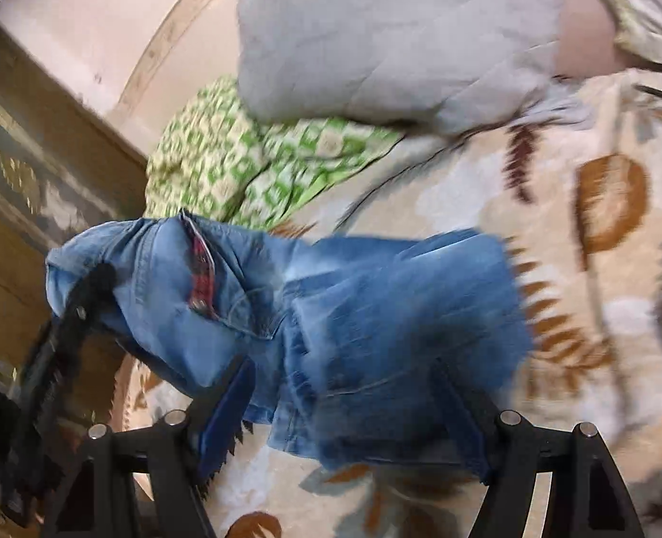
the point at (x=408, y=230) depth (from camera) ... 303 mm
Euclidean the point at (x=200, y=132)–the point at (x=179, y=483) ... 660 mm
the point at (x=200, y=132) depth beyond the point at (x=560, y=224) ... 349 mm
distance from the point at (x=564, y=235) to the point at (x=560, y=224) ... 13 mm
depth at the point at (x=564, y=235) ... 193 mm
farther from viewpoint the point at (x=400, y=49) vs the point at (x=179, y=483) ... the point at (x=400, y=49)
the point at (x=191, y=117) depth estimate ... 586 mm
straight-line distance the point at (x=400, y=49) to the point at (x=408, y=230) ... 229 mm
